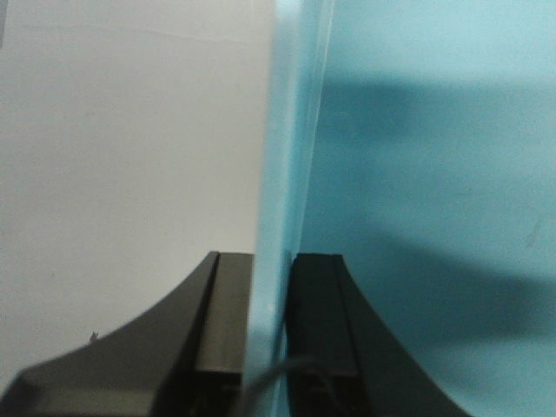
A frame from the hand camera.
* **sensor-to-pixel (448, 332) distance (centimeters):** 17.1
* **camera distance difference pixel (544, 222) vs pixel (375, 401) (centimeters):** 10.0
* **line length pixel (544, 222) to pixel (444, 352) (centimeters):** 6.3
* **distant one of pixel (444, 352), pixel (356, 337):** pixel (444, 352)
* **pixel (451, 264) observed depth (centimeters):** 16.5
